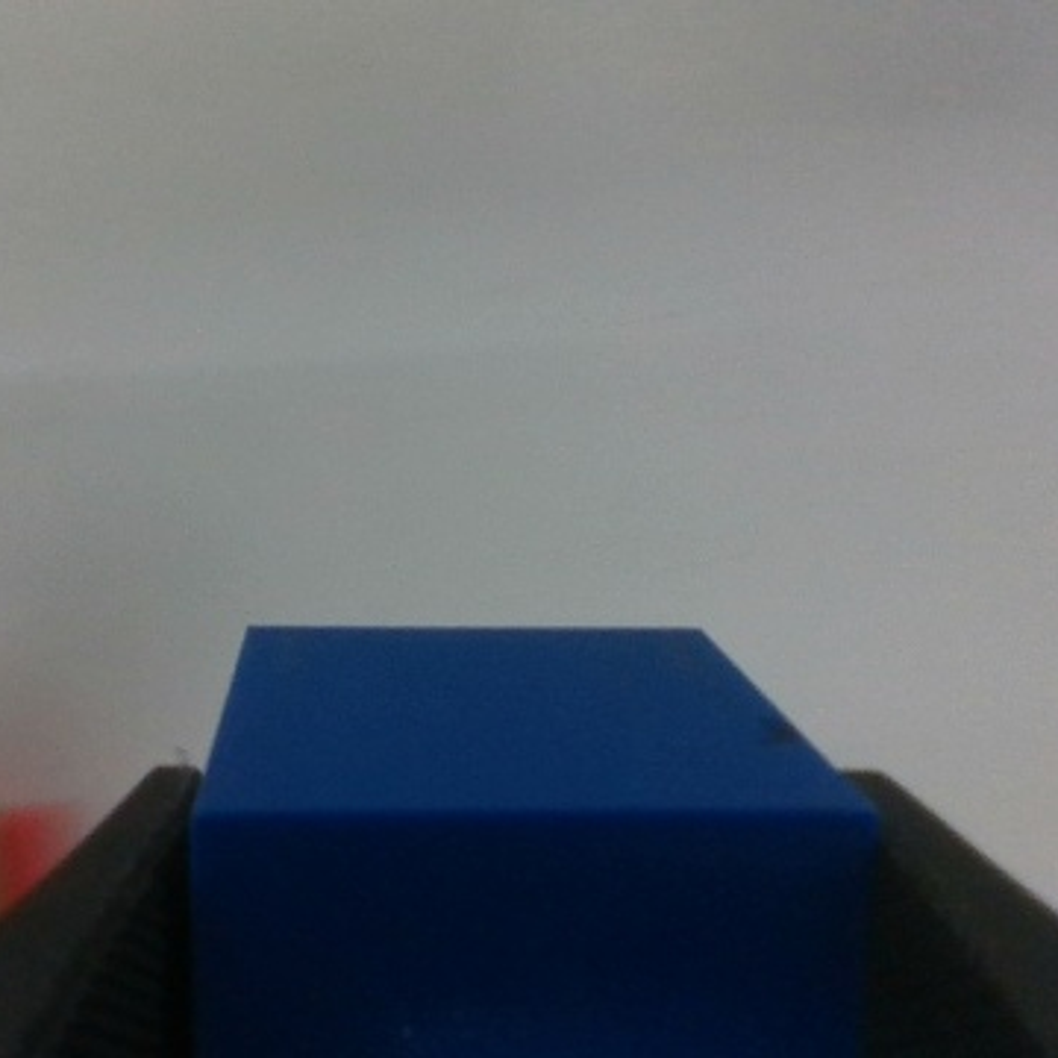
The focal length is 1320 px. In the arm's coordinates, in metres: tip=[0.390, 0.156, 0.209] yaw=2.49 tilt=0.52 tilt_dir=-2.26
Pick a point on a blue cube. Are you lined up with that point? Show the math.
Blue cube: at (533, 841)
Where the gripper would land: (494, 894)
Error right in the image ≈ 0.002 m
Error up in the image ≈ 0.005 m
Image right, in the arm's axes = (cos(yaw), sin(yaw)) = (cos(2.49), sin(2.49)) = (-0.795, 0.606)
Image up, in the arm's axes = (-sin(yaw), cos(yaw)) = (-0.606, -0.795)
Move = error right × image right + error up × image up = 0.002 × (-0.795, 0.606) + 0.005 × (-0.606, -0.795) = (-0.005, -0.003) m
New position = tip + move = (0.390, 0.156) + (-0.005, -0.003) = (0.385, 0.153) m
Length of the move = √((-0.005)² + (-0.003)²) = 0.006 m
Lined up (within 0.02 m)? 0.006 < 0.02, so yes
